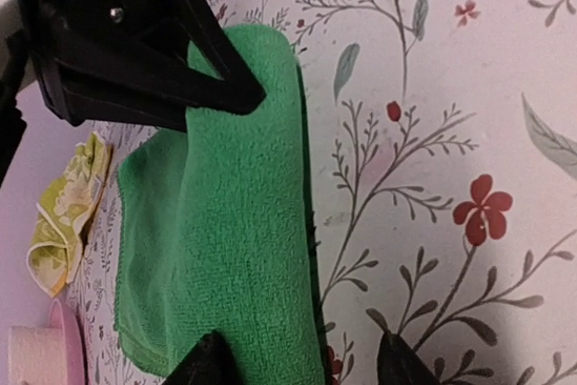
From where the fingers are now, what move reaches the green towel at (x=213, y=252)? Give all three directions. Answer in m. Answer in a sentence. The TCP reaches the green towel at (x=213, y=252) after a tool-frame translation of 0.03 m left, 0.02 m up and 0.02 m forward.
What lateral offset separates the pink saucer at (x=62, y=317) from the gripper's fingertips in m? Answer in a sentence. Measured sideways from the fingers, the position of the pink saucer at (x=62, y=317) is 0.27 m left.
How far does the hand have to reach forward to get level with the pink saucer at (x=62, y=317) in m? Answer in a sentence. The forward distance from the fingertips along the tool axis to the pink saucer at (x=62, y=317) is 0.15 m.
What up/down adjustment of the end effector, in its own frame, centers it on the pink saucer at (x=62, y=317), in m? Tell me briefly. Move the gripper 0.20 m down.
